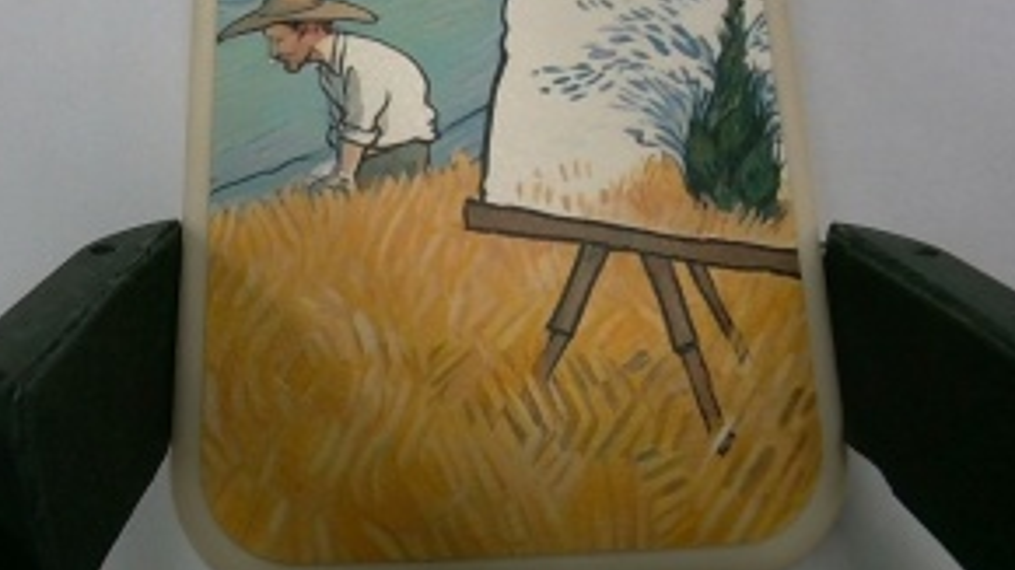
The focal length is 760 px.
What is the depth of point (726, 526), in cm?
8.0
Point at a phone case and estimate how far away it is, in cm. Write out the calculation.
Position in the image: (505, 403)
Opposite edges: (187, 197), (806, 197)
Size in pixels = 806 - 187 = 619 px
Real size ≈ 7.2 cm
Depth = focal length * real size / size in pixels = 760 * 7.2 / 619 = 8.8 cm
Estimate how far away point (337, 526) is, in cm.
8.0
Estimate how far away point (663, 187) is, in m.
0.087
